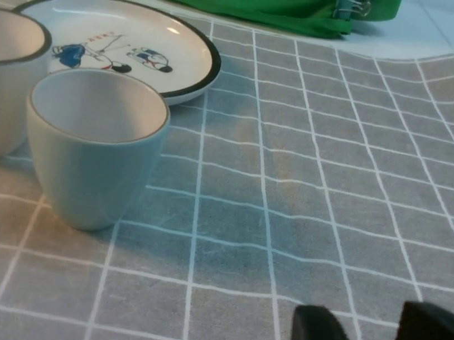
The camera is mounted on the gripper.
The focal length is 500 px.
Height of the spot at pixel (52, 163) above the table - 51 millimeters
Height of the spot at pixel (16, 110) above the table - 41 millimeters
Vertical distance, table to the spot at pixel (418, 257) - 0 millimeters
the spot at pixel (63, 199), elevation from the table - 26 millimeters
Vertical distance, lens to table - 221 millimeters
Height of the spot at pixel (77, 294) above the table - 0 millimeters
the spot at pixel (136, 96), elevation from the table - 66 millimeters
